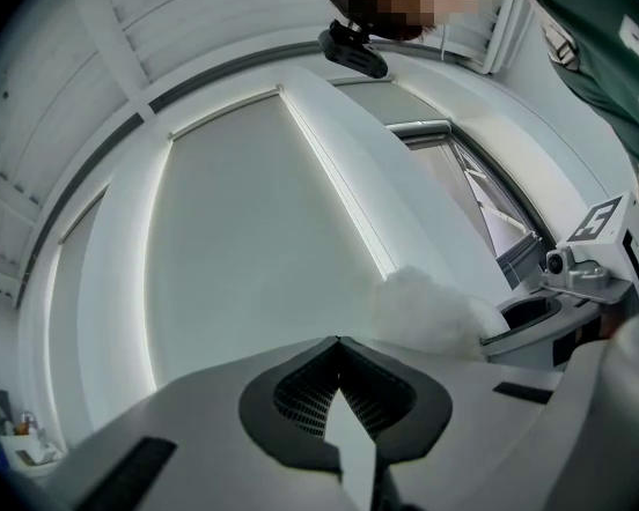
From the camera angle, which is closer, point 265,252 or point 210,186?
point 265,252

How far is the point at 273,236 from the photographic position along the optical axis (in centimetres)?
47.6

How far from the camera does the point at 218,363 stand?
0.37 m

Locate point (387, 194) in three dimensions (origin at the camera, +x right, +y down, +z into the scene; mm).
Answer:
(121, -111, 292)

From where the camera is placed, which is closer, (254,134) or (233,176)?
(233,176)

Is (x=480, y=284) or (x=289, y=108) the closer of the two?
(x=480, y=284)

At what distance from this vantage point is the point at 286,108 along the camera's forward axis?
0.77 metres

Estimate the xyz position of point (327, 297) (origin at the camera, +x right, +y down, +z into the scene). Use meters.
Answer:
(0.017, 0.098, 0.398)

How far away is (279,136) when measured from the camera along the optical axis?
65.9cm

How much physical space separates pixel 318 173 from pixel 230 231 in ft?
1.09

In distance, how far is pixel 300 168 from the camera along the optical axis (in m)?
0.56

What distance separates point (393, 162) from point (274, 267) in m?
0.36

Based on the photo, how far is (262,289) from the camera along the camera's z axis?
0.42 m

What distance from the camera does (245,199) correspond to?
0.54m

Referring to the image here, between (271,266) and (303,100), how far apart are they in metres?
0.63

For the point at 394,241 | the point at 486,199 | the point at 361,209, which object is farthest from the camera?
the point at 486,199

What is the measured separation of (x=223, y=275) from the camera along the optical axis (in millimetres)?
454

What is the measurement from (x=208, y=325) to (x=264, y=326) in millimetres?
164

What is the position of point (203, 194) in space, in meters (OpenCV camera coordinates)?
(-0.445, -0.228, 0.589)

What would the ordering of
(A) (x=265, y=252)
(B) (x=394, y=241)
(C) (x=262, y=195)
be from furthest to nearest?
(C) (x=262, y=195) → (A) (x=265, y=252) → (B) (x=394, y=241)

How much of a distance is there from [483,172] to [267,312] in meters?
1.13

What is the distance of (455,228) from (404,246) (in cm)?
9.3

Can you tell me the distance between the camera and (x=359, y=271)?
1.353 ft
